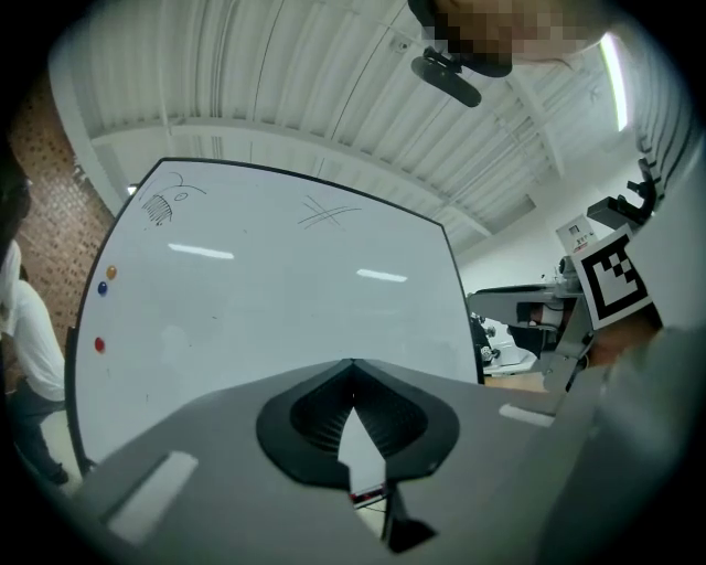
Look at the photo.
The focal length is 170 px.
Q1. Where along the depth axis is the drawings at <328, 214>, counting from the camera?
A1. 47.8 cm

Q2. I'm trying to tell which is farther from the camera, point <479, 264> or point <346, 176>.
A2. Point <479, 264>

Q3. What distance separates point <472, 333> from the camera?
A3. 55.0 cm

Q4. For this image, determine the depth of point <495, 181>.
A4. 175.0 cm

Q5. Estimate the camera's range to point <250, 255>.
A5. 34.0 cm

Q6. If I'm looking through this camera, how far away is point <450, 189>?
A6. 201.1 cm

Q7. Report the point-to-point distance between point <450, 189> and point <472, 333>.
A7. 230.4 cm

